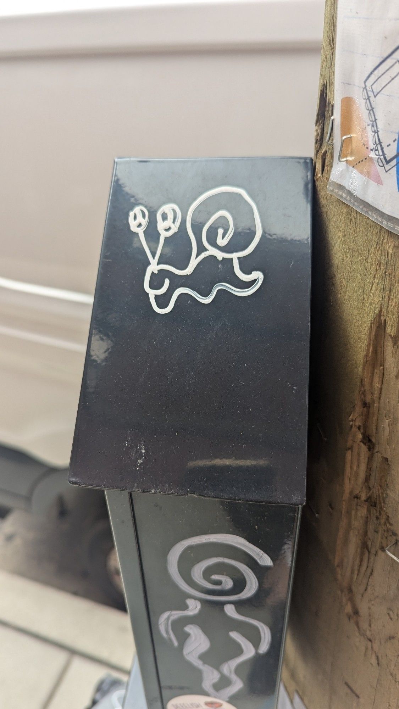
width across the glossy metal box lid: 13.6cm.
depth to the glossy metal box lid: 37.6cm.
